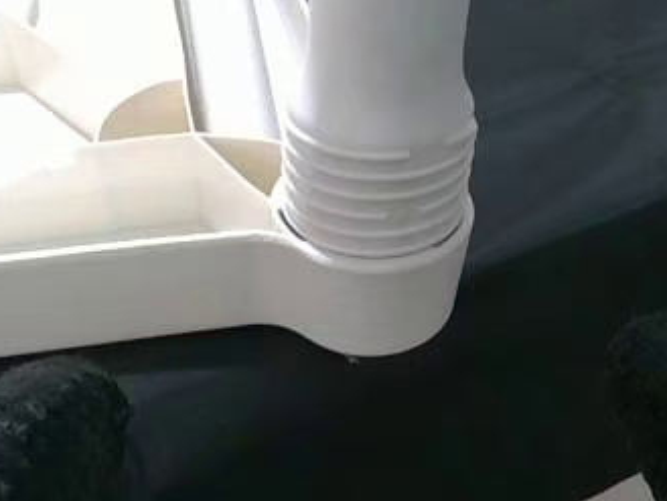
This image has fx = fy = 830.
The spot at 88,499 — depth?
8.4 centimeters
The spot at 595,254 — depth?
27.8 centimeters
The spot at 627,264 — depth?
28.7 centimeters
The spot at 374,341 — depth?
22.9 centimeters
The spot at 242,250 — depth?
21.5 centimeters
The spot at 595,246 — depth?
27.7 centimeters
